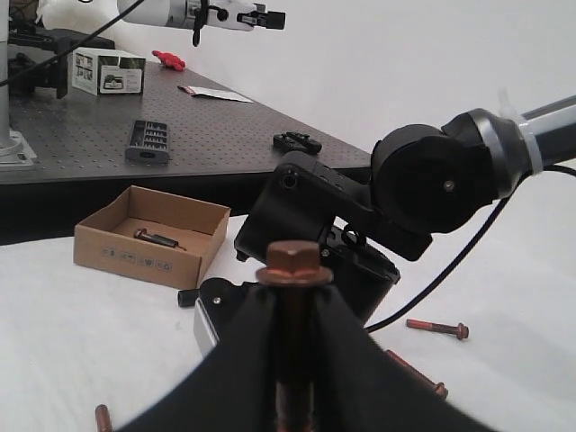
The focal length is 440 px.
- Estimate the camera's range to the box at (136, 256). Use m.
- roughly 0.497 metres
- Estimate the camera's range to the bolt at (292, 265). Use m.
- roughly 0.110 metres
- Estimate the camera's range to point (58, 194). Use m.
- roughly 0.579 metres
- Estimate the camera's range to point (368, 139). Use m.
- roughly 1.035 metres
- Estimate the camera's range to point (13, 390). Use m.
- roughly 0.347 metres
